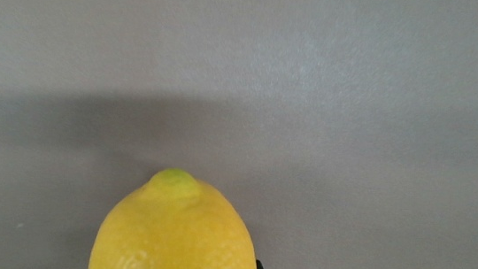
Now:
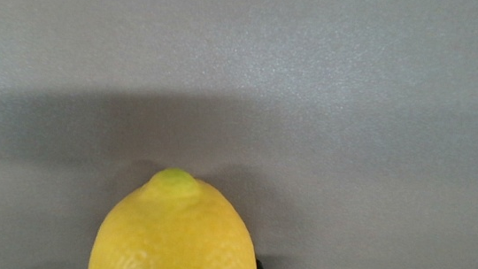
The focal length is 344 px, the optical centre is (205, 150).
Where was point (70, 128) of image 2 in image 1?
[124, 164]
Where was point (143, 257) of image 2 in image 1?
moved
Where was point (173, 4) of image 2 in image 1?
[201, 75]
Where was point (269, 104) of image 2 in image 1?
[270, 147]
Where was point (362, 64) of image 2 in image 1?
[338, 118]
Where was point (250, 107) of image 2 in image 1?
[256, 149]
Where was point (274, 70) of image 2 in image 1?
[274, 122]
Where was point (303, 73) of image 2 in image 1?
[295, 125]
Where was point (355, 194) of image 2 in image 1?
[334, 211]
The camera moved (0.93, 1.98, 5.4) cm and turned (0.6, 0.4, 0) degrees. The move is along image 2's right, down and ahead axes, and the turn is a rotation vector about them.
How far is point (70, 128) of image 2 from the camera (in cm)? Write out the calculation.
Match in image 1: (124, 164)
Lens distortion: small
Without the rotation = (124, 164) rotated by (-0.6, -0.4, 0) degrees = (121, 168)
Parallax in x = 121 - 70 = 51 px
Pixels from centre = 121 - 205 = -84 px
Depth = (focal length * move right - pixels from centre * move ahead) / parallax = (344 * 0.93 - (-84) * 5.4) / 51 = (319.92 - (-453.6)) / 51 = 773.52 / 51 = 15.2 cm
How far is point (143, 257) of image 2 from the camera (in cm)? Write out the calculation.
Match in image 1: it moved, so can't triangulate
Depth ≈ 10.3 cm
